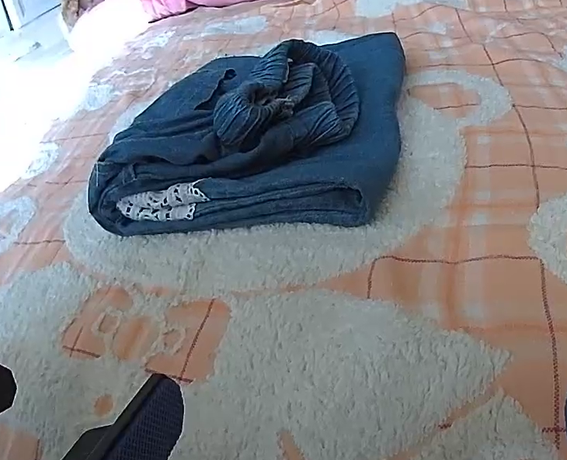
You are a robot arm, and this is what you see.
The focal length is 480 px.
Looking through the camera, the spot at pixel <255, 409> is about 17.6 centimetres away.
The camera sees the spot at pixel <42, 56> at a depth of 155.8 centimetres.
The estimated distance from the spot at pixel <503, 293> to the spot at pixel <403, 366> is 5.2 centimetres.
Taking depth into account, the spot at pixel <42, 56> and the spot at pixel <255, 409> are 181.2 centimetres apart.
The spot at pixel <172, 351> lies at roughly 21.3 centimetres from the camera.
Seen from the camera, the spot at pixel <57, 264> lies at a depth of 30.3 centimetres.
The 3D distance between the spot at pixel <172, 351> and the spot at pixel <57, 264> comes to 14.2 centimetres.
